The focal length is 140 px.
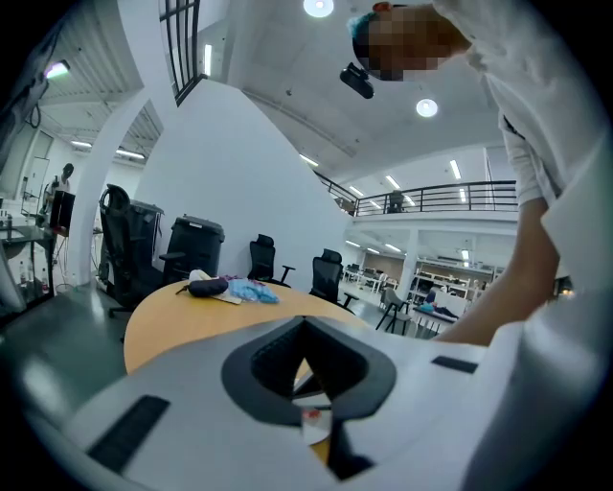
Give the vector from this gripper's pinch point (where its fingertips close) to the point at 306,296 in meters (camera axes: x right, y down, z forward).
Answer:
(0.002, 0.298, 0.841)

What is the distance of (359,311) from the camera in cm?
334.4

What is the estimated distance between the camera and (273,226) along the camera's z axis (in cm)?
244.8

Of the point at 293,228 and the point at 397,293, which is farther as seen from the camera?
the point at 397,293

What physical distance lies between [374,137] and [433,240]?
12.128ft

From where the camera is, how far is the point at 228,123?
5.672 ft

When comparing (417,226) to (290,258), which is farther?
(417,226)

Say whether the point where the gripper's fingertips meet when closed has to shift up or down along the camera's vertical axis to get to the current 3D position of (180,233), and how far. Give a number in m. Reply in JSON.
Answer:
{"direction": "up", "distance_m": 0.174}

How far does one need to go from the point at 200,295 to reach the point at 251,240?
1838mm

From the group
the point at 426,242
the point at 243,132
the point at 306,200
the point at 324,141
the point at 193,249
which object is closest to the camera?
the point at 193,249

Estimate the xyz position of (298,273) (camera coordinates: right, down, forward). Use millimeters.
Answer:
(-146, 579, 2887)

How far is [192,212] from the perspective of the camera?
168.4 centimetres

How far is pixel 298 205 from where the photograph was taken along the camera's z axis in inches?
106.61

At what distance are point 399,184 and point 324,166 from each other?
311.4cm

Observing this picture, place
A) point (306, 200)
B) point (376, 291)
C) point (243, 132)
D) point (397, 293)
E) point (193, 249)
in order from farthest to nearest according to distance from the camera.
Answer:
point (376, 291) → point (397, 293) → point (306, 200) → point (243, 132) → point (193, 249)

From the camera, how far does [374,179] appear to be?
491.3 centimetres

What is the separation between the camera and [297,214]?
8.935ft

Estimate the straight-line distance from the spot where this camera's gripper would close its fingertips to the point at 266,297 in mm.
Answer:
630

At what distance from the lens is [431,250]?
3826mm

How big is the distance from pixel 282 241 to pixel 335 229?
1.491 meters

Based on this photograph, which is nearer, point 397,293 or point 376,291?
point 397,293

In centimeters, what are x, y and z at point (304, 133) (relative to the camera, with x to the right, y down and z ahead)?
(-5.2, -399.2, 441.0)

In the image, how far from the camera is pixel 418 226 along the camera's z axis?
10.070 feet

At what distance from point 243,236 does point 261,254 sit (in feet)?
1.336

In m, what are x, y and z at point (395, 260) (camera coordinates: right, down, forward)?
(3.462, 0.583, 5.049)

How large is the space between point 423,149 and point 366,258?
446.5 centimetres

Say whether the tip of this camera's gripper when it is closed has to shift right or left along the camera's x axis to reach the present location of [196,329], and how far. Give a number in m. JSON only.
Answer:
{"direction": "left", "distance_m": 0.317}
